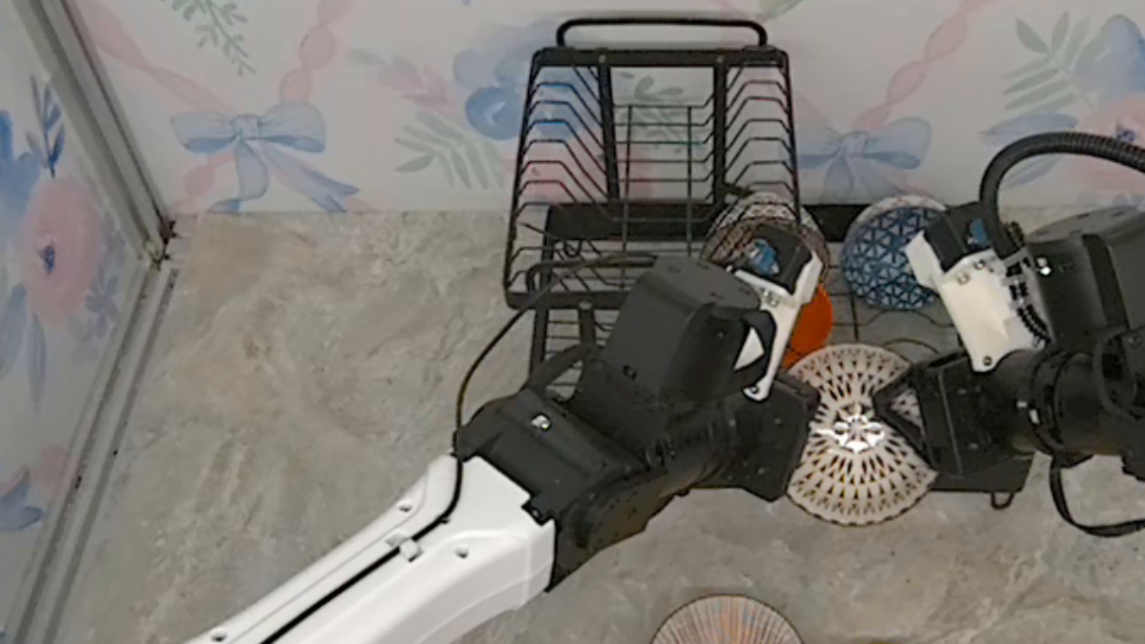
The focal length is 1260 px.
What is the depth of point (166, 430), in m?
1.08
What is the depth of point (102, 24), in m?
1.09
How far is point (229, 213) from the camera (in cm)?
124.5
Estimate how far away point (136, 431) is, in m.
1.09
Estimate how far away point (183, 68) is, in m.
1.12
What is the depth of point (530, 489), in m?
0.55
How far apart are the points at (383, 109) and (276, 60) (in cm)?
10.1
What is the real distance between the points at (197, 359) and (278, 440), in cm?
12.6
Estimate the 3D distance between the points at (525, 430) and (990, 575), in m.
0.54
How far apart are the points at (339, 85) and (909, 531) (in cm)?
63.6
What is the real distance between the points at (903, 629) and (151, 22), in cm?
80.8
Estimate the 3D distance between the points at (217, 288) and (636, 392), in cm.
71.7
